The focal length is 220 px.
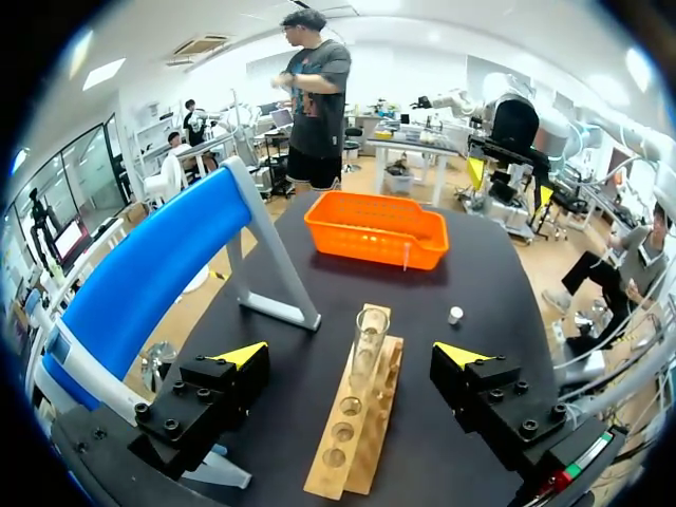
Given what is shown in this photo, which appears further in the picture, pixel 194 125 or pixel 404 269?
pixel 194 125

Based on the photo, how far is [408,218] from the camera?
0.526m

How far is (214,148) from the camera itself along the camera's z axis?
115.16 inches

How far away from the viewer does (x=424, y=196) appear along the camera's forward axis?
247.5 centimetres

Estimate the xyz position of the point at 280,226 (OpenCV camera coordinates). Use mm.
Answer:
(-185, -103, 586)

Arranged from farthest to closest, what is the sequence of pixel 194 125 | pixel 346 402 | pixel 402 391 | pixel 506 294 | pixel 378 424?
pixel 194 125
pixel 506 294
pixel 402 391
pixel 378 424
pixel 346 402

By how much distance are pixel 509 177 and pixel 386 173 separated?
146.6 cm

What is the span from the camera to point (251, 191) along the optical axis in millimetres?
223

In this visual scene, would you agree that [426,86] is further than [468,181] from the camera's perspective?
Yes

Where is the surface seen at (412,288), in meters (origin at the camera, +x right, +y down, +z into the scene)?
(0.125, 0.048, 0.424)

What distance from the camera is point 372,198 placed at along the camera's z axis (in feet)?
1.712

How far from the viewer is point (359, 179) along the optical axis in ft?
9.120

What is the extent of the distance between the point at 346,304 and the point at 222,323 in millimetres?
238

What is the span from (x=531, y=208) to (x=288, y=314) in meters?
3.401

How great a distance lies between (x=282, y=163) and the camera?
2167 millimetres

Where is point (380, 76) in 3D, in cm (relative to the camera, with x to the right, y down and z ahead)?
(67.5, -392.5, 343.1)

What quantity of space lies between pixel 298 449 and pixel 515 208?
2.368 meters

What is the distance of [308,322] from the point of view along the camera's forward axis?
351mm

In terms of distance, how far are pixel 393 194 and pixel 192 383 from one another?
2.574 meters

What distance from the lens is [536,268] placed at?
1.524 meters

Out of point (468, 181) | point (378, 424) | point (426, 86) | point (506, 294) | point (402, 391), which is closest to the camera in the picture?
point (378, 424)

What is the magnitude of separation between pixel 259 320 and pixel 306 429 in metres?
0.207

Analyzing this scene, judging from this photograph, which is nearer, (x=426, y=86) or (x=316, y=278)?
(x=316, y=278)
